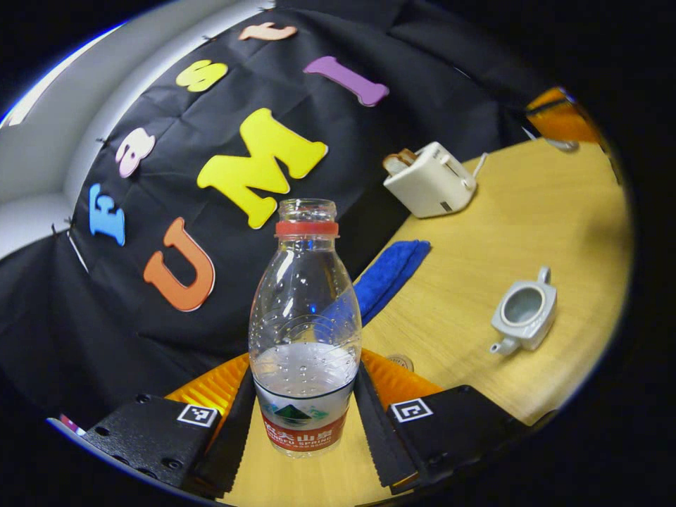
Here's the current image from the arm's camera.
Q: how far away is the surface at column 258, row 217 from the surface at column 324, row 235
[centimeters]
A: 57.0 centimeters
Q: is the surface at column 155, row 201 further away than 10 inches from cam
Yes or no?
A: yes
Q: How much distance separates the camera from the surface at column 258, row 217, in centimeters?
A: 61.1 centimeters
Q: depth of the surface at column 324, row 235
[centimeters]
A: 9.7 centimeters
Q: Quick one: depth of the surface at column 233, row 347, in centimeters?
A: 67.5 centimeters
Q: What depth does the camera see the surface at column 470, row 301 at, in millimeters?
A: 273 millimeters
